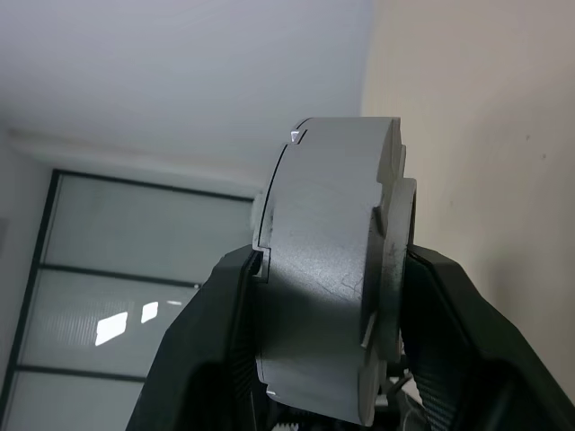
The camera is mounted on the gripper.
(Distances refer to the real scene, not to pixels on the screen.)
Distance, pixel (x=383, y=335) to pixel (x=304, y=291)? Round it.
Looks like 2cm.
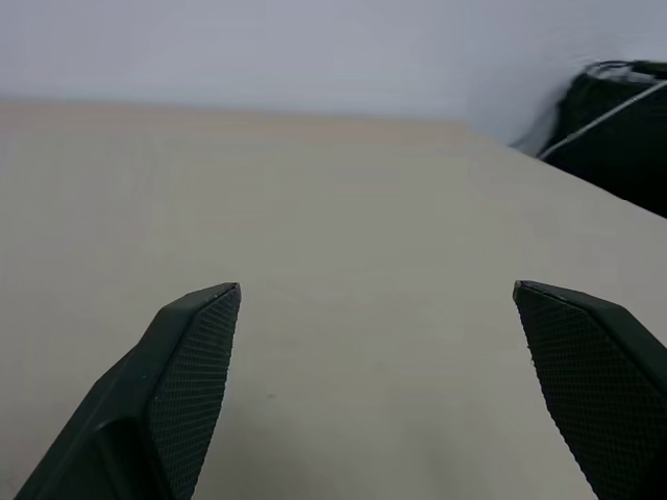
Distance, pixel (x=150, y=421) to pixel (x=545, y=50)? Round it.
Looks like 96cm.
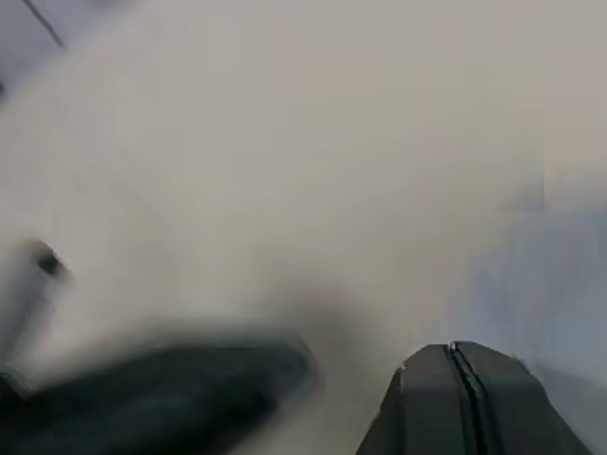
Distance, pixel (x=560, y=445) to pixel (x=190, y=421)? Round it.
Looks like 9cm.
